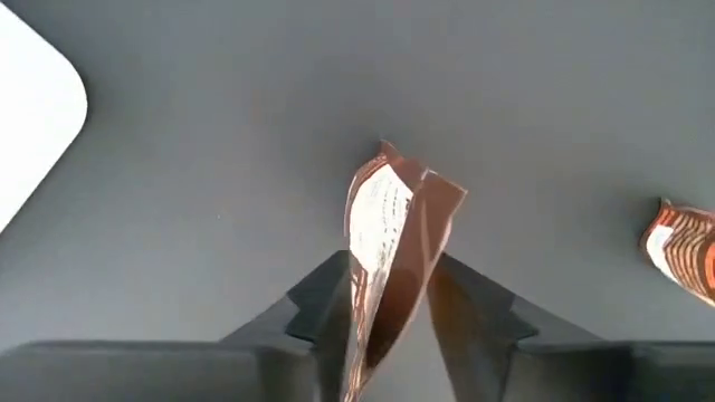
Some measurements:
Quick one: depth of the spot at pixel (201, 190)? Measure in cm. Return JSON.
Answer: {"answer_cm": 18.2}
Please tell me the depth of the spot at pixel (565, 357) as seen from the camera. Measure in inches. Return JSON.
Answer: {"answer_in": 1.9}
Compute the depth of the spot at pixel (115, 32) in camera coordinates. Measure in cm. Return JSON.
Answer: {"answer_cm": 16.0}
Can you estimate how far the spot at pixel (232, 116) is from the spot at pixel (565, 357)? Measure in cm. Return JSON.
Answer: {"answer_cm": 16.4}
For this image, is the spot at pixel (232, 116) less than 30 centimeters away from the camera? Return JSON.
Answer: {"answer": true}
